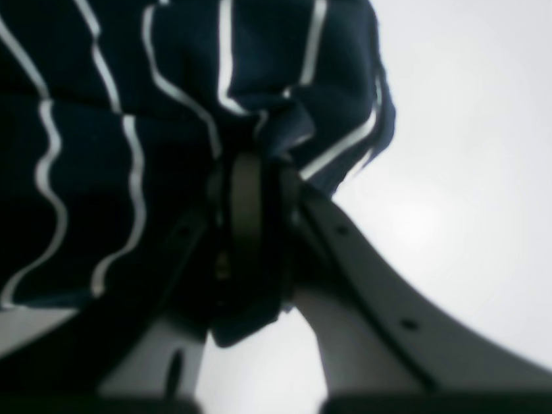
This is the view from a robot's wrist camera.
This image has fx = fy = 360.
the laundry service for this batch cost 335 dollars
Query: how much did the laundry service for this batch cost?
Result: it cost 335 dollars.
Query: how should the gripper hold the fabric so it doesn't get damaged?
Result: pinch it gently, don't yank it
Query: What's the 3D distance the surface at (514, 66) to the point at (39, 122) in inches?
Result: 9.6 in
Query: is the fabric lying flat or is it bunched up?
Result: bunched up and creased
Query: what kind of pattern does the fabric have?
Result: thin white stripes on dark
